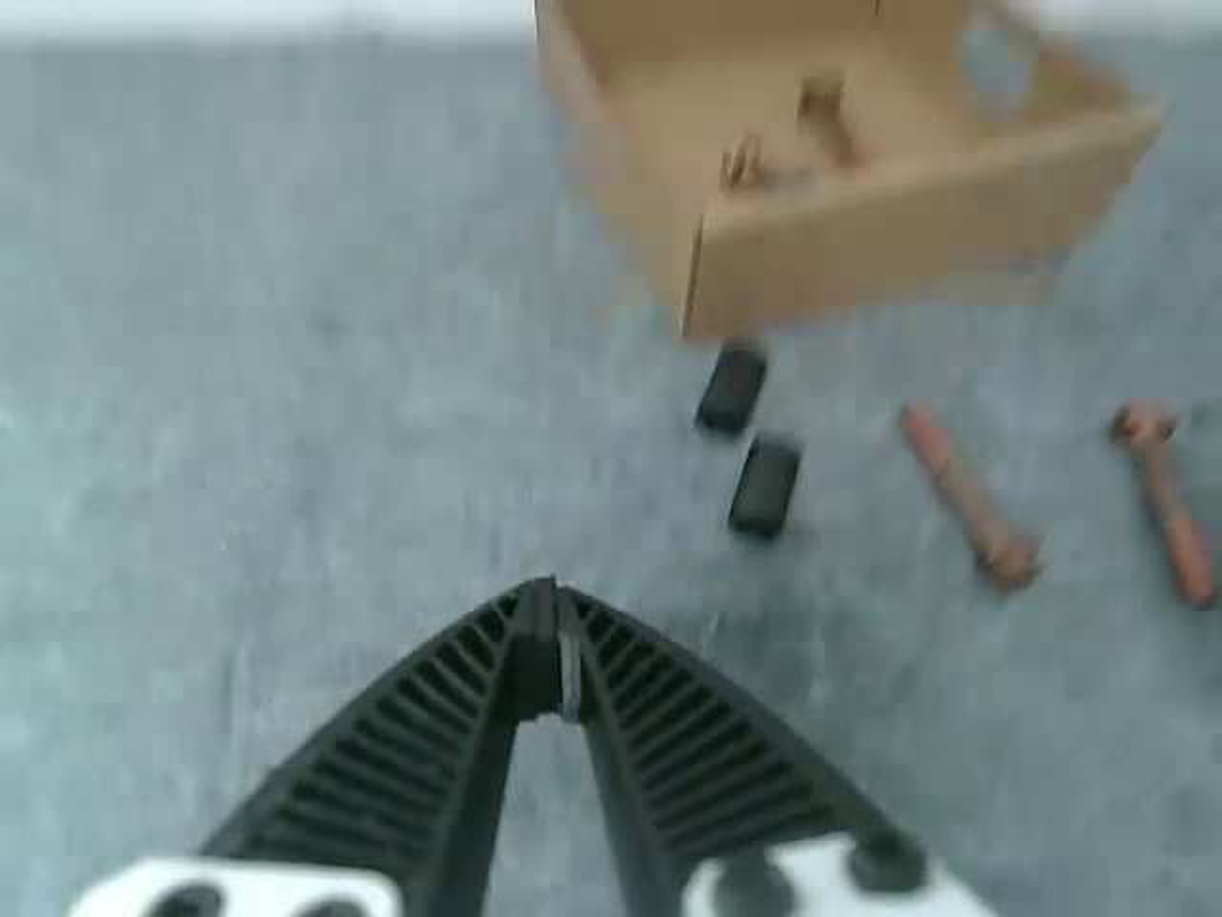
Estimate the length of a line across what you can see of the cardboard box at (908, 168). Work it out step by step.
Real span ≈ 22.7 cm
Opposite edges: (575, 168), (1131, 168)
Span in the image = 1131 - 575 = 556 px
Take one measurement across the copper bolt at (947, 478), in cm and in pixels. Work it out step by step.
Real span ≈ 7.3 cm
Opposite edges: (901, 420), (1030, 581)
Span in the image = √((1030 - 901)² + (581 - 420)²) = 206 px
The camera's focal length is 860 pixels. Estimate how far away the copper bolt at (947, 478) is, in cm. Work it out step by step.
Distance from the camera = focal length · real span / span in the image = 860 · 7.3 / 206 = 30.5 cm
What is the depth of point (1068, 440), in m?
0.319
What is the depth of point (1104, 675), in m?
0.270
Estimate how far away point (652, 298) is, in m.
0.353
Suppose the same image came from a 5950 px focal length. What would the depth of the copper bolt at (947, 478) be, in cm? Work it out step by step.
Distance from the camera = focal length · real span / span in the image = 5950 · 7.3 / 206 = 210.8 cm
